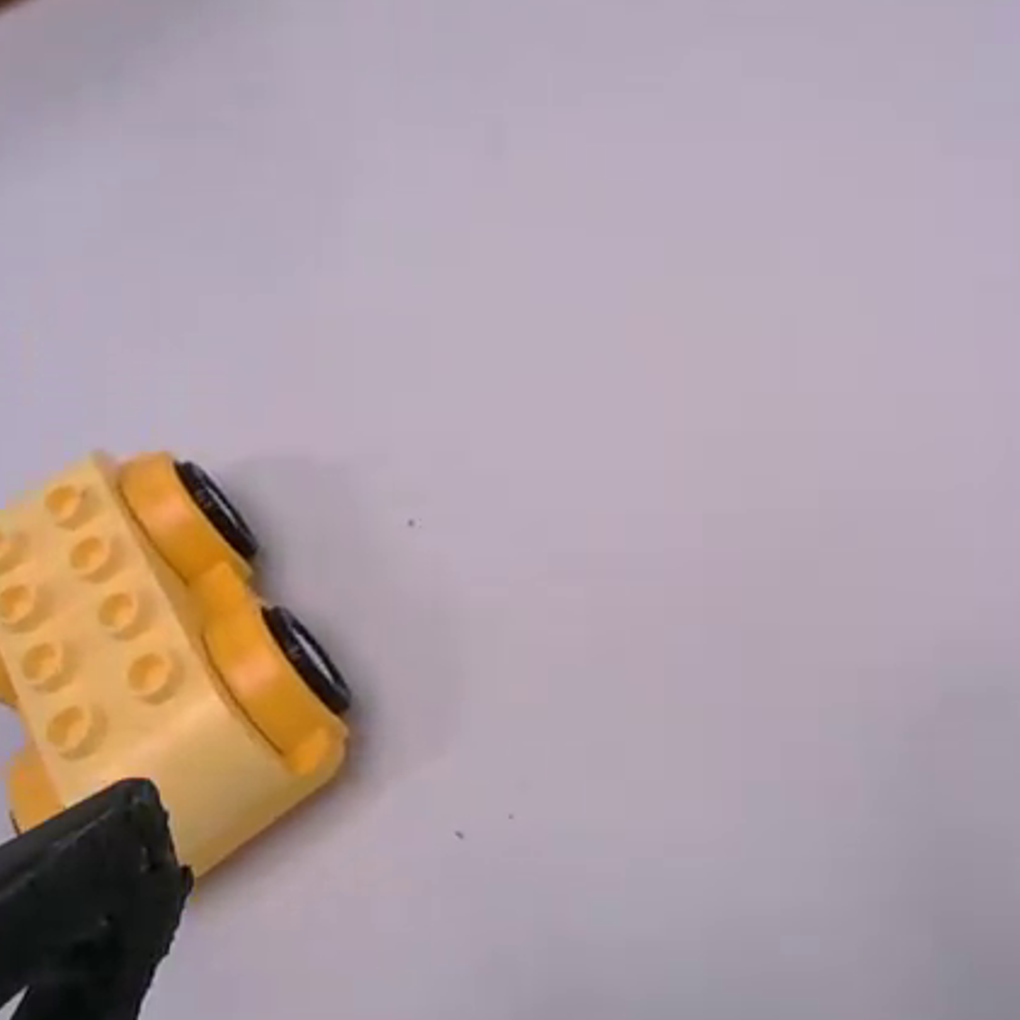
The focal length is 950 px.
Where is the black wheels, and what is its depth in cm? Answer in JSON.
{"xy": [306, 655], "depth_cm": 19.2}
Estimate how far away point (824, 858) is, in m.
0.181
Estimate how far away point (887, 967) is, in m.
0.170
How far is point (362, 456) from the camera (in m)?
0.242
